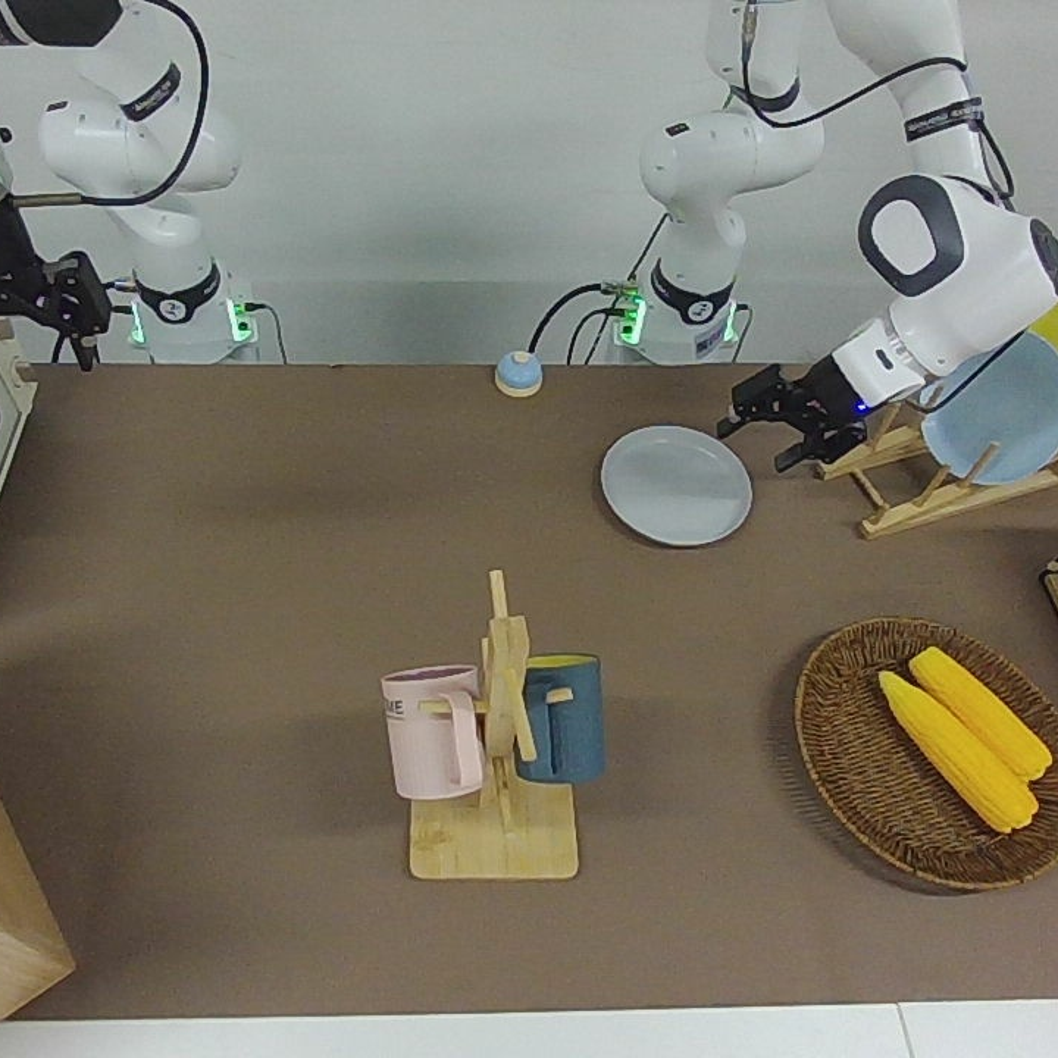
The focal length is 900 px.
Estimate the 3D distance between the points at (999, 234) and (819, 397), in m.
0.211
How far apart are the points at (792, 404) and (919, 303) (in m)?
0.158
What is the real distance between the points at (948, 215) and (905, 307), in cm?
8.7
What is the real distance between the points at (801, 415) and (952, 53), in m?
0.361
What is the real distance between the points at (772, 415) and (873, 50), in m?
0.355
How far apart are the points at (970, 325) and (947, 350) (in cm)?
3.3
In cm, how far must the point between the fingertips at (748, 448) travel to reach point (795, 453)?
5.3
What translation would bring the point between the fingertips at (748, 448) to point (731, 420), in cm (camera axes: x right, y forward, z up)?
-3.4, -4.4, 2.7
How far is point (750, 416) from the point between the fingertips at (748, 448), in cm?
7.0
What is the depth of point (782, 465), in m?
1.040
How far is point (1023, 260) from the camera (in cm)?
76.8
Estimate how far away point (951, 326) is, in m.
0.817
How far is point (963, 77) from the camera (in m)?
0.870
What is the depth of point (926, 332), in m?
0.833
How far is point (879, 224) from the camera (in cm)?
83.9
